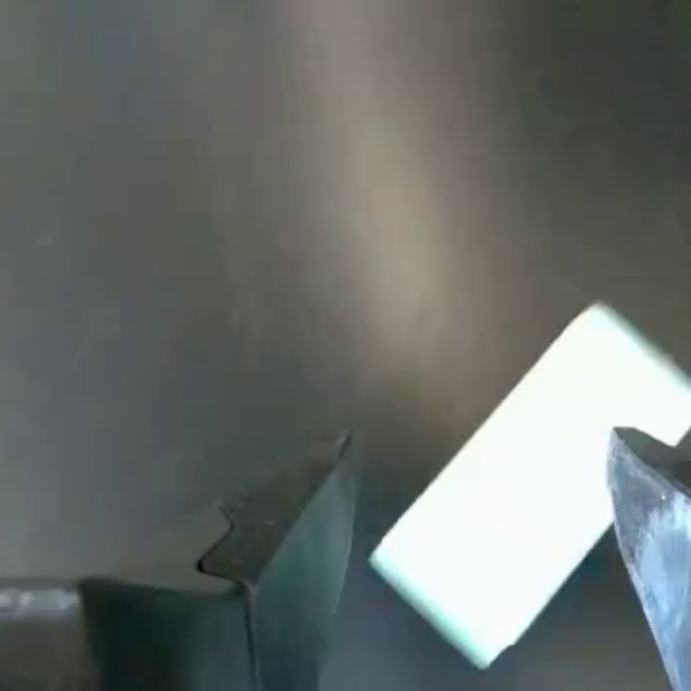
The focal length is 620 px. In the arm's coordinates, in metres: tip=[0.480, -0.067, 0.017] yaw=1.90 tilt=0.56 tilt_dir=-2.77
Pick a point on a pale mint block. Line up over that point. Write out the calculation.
Pale mint block: pixel (540, 478)
Spot straight below the gripper: (484, 462)
Error right in the picture ≈ 0.012 m
Error up in the picture ≈ -0.003 m
Picture right, in the arm's axes = (cos(yaw), sin(yaw)) = (cos(1.90), sin(1.90)) = (-0.323, 0.946)
Picture up, in the arm's axes = (-sin(yaw), cos(yaw)) = (-0.946, -0.323)
Move = error right * picture right + error up * picture up = 0.012 * (-0.323, 0.946) + (-0.003) * (-0.946, -0.323) = (-0.001, 0.012) m
Goal = tip + move = (0.480, -0.067) + (-0.001, 0.012) = (0.479, -0.055) m
Distance to move = sqrt((-0.001)^2 + 0.012^2) = 0.012 m
Already lined up (within 0.02 m)? 0.012 < 0.02, so yes
